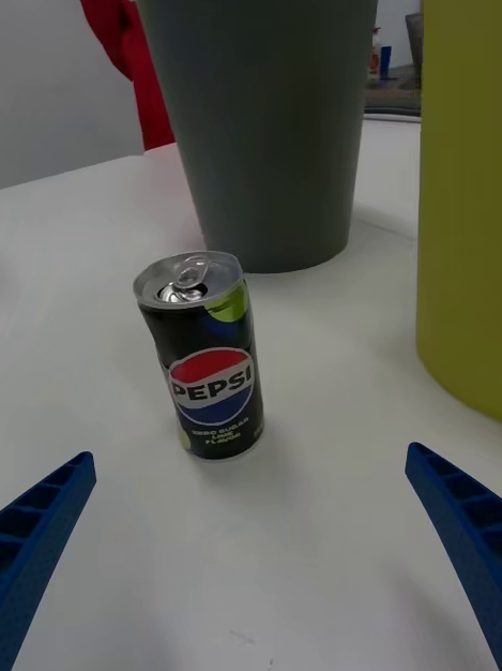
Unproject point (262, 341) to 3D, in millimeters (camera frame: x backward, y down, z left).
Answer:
(-322, 5, -9)

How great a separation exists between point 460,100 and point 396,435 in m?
0.17

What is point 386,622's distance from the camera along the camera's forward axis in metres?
0.16

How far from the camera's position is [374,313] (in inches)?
13.20

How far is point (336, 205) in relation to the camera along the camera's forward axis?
0.39m

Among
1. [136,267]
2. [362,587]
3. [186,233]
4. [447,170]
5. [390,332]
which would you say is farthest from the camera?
[186,233]

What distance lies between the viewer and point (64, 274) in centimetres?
45.5

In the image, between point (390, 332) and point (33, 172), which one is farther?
point (33, 172)

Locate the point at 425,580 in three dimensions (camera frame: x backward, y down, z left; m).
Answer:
(-0.170, 0.101, -0.072)

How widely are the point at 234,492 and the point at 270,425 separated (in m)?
0.05

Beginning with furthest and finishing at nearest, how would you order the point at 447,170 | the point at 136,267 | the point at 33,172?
1. the point at 33,172
2. the point at 136,267
3. the point at 447,170

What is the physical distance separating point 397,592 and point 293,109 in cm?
31.4

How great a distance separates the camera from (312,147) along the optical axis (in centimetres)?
34.1

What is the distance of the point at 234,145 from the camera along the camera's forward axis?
0.34 m

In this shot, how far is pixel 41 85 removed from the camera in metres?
1.31

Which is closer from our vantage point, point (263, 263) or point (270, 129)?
point (270, 129)

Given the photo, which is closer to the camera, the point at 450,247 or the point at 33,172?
the point at 450,247

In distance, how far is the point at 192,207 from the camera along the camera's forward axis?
0.59 m

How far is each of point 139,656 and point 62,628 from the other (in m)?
0.03

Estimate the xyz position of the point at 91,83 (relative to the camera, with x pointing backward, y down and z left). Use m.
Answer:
(-1.412, -0.853, 0.539)

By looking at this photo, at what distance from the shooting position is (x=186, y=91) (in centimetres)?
32.6

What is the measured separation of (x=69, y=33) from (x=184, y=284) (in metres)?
1.56

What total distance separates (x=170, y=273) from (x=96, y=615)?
0.15m
